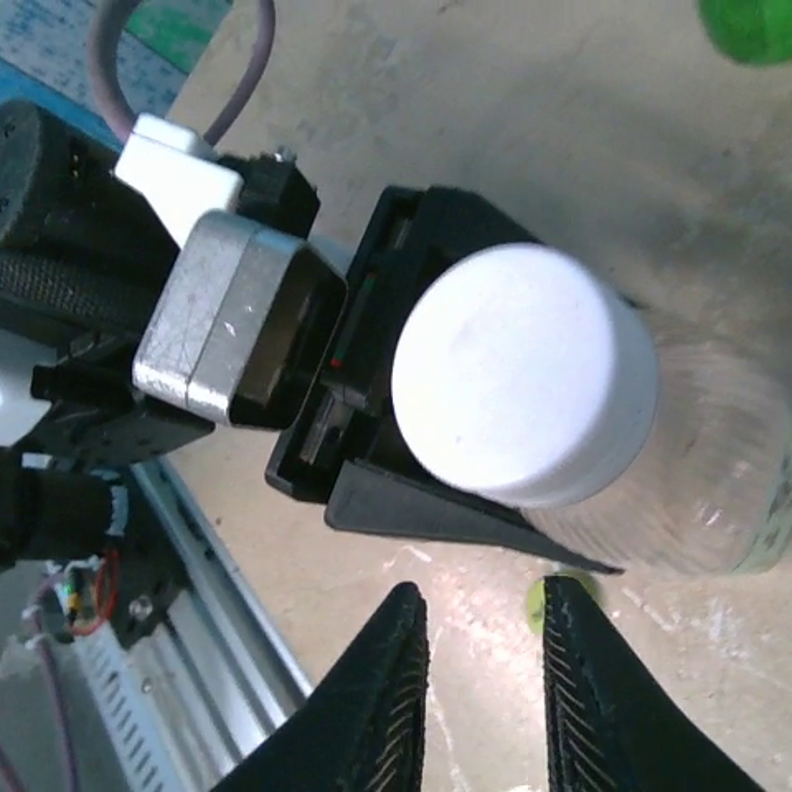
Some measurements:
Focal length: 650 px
Which side edge, right or left, would the white cap at 525,380 leave the frame through if it took the shortest horizontal path out?
Answer: Right.
For a narrow frame that holds only half the photo, right or left, which half should go in so the white cap at 525,380 is included?
Answer: Right.
Suppose a radar at the camera lens pinged once. Would the echo off the green bottle at 756,32 arrive after the echo off the white cap at 525,380?
Answer: Yes.
For an observer way out past the white cap at 525,380 and the green bottle at 756,32, facing the camera, which would be the background object, the white cap at 525,380 or the green bottle at 756,32?
Answer: The white cap.
If the green bottle at 756,32 were slid straight up to the top edge of the photo, would it still be in the right half?
Answer: Yes.
